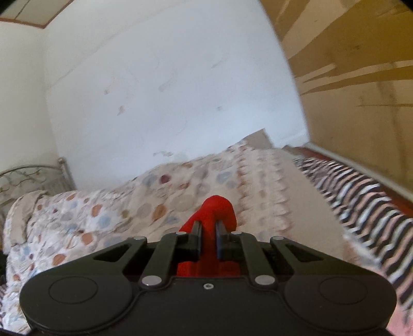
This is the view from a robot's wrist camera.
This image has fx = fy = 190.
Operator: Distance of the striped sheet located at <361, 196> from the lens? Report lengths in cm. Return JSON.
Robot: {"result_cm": 34.8}
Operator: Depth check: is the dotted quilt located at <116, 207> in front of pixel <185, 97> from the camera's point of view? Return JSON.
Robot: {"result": true}
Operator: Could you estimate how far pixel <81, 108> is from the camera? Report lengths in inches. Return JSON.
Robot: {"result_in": 57.0}
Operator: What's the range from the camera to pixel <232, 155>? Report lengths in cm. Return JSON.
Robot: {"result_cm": 75.9}
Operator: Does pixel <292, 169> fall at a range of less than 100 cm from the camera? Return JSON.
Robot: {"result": true}
